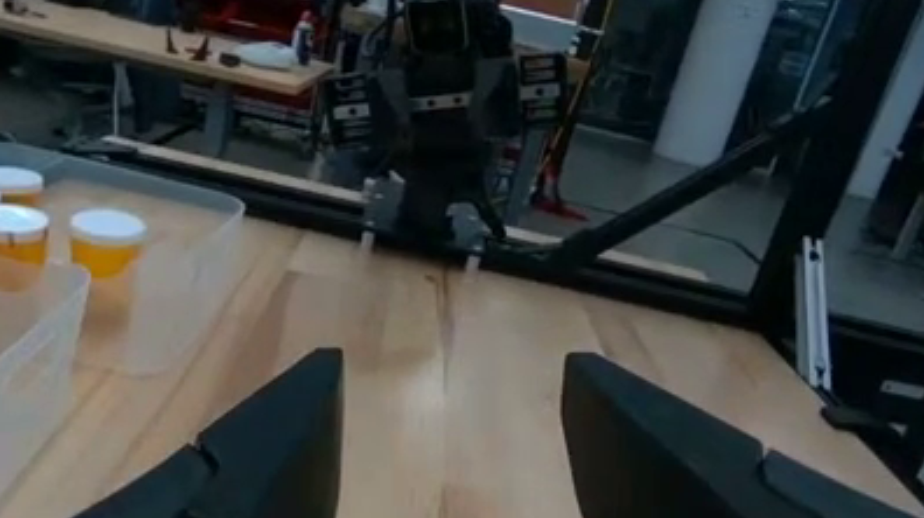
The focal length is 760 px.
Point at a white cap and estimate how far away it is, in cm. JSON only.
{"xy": [101, 227], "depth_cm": 46.4}
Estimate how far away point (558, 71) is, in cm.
56.4
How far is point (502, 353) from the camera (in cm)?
59.4
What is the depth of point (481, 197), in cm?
75.3
